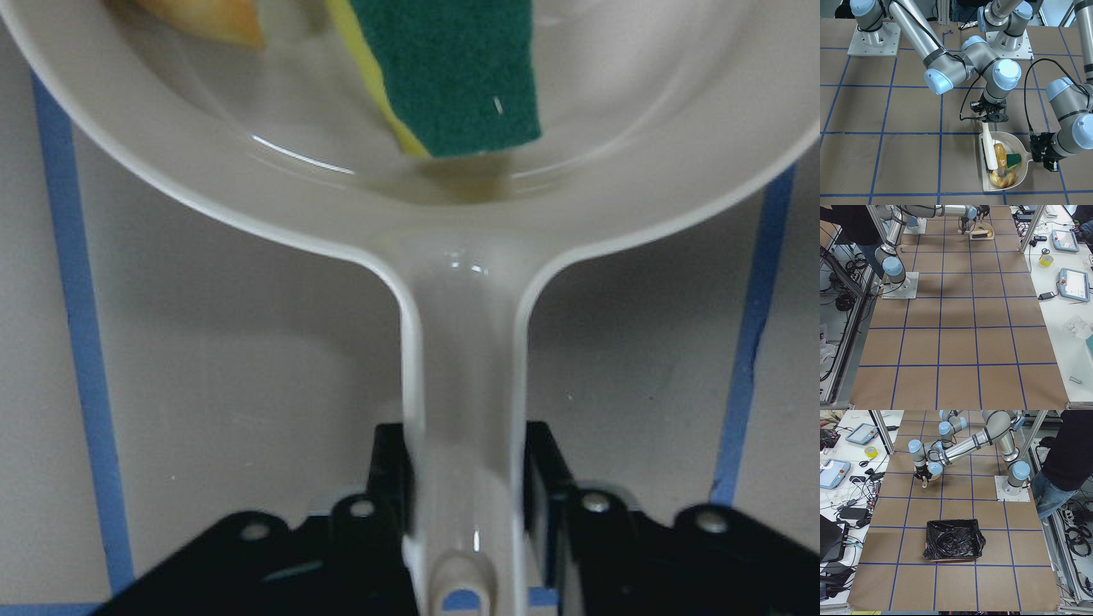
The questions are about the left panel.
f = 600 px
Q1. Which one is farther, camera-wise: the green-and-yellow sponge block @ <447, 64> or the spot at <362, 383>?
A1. The spot at <362, 383>

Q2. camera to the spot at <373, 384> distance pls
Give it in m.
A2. Around 0.217 meters

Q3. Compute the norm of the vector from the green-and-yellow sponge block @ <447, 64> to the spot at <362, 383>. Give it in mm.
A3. Around 111 millimeters

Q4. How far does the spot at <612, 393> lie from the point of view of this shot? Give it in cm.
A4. Around 22.5 centimeters

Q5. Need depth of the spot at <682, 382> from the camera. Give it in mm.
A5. Around 226 millimeters

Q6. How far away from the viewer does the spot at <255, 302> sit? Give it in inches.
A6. Around 8.1 inches

